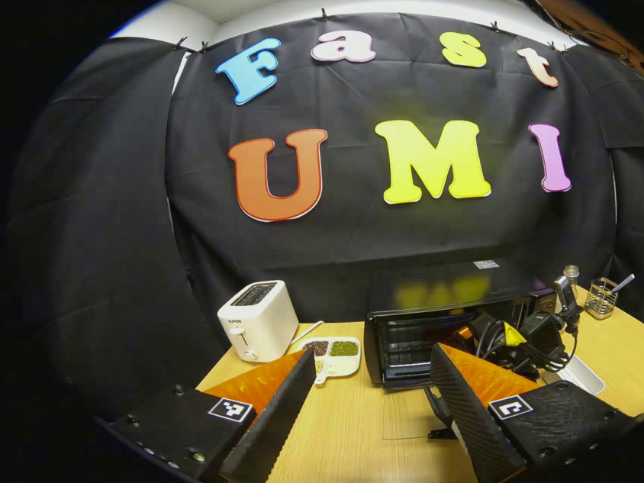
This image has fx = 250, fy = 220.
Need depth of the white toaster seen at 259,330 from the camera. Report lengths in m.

0.469 m.

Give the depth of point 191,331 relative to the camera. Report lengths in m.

0.683 m.

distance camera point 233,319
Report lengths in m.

0.461 m.

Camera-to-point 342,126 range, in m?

0.657 m.

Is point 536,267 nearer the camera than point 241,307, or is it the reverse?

Point 241,307.

